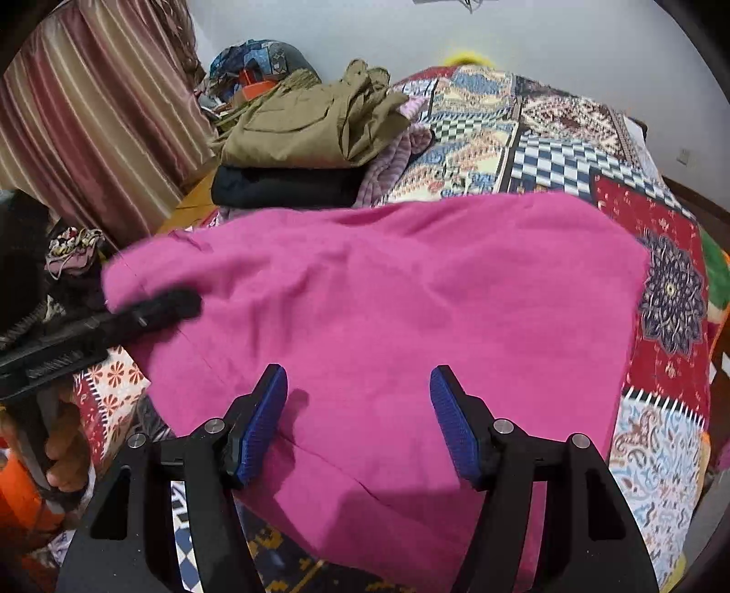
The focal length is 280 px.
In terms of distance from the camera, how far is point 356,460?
10.2cm

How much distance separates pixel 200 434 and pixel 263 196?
305mm

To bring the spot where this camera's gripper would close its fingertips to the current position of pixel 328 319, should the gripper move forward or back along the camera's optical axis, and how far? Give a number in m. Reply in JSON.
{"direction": "forward", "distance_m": 0.021}

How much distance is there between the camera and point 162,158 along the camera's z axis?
1.227 metres

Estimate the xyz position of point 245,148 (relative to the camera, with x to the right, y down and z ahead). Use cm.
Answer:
(-13.2, -18.4, 28.1)

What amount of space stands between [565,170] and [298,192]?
0.292 m

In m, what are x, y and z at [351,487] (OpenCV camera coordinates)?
(-0.002, 0.074, 0.095)

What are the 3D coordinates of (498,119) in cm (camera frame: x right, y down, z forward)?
(21.3, -27.6, 31.6)

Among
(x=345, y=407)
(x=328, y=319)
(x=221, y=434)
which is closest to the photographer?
(x=221, y=434)

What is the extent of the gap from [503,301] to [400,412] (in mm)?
84

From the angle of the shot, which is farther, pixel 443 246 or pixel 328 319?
pixel 443 246

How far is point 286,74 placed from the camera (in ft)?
3.922

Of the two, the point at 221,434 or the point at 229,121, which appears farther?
the point at 229,121

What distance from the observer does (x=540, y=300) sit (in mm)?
138

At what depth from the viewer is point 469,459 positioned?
67 millimetres

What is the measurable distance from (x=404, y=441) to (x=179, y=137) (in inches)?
75.74

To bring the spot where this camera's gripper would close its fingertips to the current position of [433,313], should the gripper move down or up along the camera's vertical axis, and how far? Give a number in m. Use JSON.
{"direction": "up", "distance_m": 0.031}

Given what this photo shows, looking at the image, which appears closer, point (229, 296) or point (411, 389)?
point (411, 389)

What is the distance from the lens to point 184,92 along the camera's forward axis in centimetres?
116.6

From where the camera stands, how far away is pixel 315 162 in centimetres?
25.4

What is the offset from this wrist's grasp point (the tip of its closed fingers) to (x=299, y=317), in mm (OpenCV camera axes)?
(-32, -29, 19)

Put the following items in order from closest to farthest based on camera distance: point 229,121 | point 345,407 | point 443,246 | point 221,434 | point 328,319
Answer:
point 221,434 < point 345,407 < point 328,319 < point 443,246 < point 229,121

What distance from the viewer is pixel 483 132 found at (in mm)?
280

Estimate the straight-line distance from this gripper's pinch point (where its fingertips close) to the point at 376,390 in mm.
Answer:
10

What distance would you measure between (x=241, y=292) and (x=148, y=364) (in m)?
0.070

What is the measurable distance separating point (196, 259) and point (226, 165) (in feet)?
0.765

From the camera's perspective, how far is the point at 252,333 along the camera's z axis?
14.0cm
